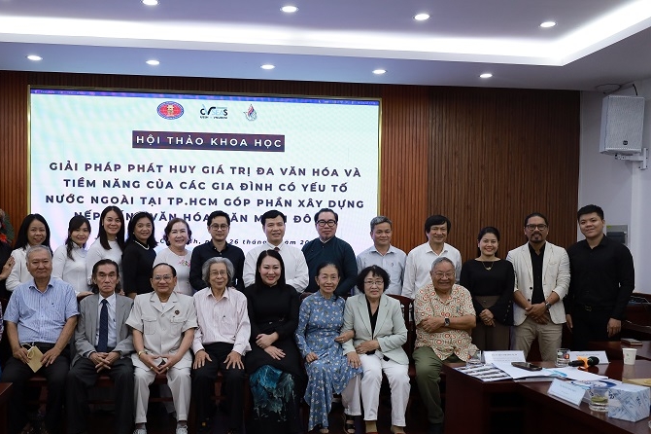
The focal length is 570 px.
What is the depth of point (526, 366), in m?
2.901
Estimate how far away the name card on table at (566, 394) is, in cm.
239.3
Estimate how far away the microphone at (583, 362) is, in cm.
300.4
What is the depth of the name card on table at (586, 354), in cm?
312.0
